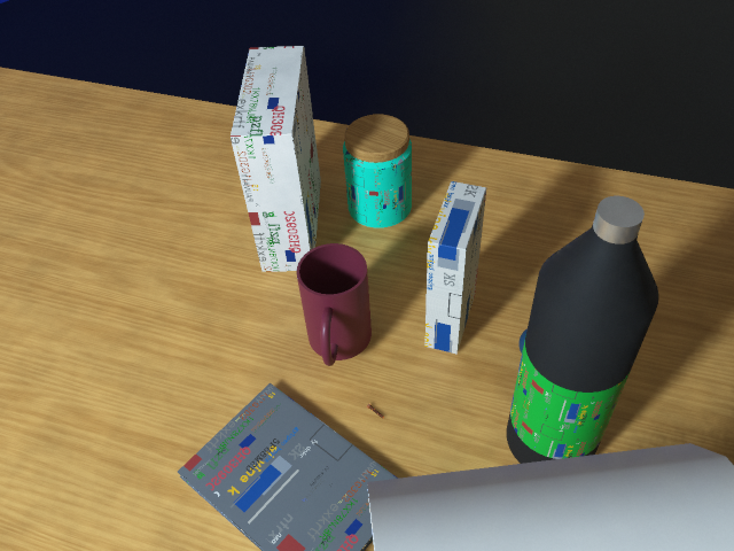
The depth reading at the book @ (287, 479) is 0.681 metres.
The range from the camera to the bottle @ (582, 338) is 0.515 metres.
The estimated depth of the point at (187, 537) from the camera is 0.660 metres.
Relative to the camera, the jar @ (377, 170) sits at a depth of 0.832 metres.
